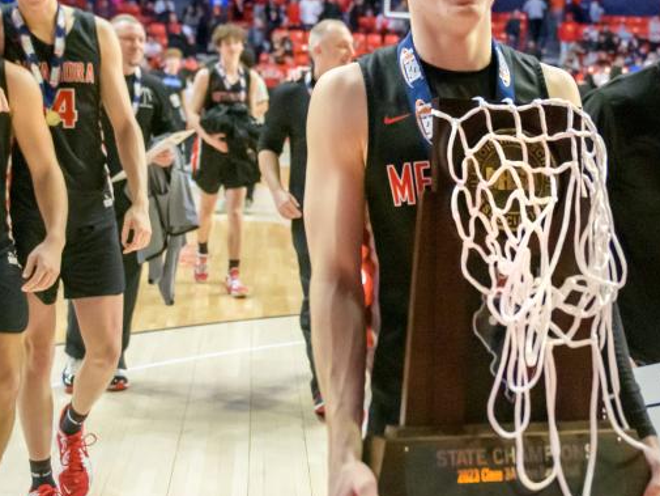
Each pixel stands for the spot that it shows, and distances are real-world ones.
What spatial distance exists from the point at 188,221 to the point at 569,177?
473 cm

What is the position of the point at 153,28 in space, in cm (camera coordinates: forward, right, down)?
(2267, -376, -467)

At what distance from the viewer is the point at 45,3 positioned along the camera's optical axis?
3.74 m

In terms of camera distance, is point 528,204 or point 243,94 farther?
point 243,94

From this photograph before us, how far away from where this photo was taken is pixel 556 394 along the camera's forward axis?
1634 millimetres

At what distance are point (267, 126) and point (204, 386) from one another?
145 centimetres

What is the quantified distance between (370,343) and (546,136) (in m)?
0.53

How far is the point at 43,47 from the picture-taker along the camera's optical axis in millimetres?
3792

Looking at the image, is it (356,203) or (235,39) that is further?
(235,39)

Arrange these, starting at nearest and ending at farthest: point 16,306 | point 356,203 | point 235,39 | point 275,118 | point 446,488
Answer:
point 446,488, point 356,203, point 16,306, point 275,118, point 235,39

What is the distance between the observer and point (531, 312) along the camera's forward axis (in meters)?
1.56

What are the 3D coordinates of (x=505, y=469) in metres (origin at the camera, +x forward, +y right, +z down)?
(1.54, 0.25, 0.31)

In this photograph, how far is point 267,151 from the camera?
5363 mm

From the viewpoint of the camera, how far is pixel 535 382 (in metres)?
1.58

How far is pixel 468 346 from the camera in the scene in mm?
1614

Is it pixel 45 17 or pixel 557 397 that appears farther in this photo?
pixel 45 17

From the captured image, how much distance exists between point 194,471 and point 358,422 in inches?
116

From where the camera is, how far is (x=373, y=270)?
1.88 m

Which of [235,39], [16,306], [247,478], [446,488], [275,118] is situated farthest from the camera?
[235,39]

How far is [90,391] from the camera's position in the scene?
13.3ft

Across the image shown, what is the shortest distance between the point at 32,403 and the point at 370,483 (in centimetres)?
256

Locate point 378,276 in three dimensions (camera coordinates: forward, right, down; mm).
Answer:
(1868, 83, 49)

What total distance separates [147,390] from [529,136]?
4360 millimetres
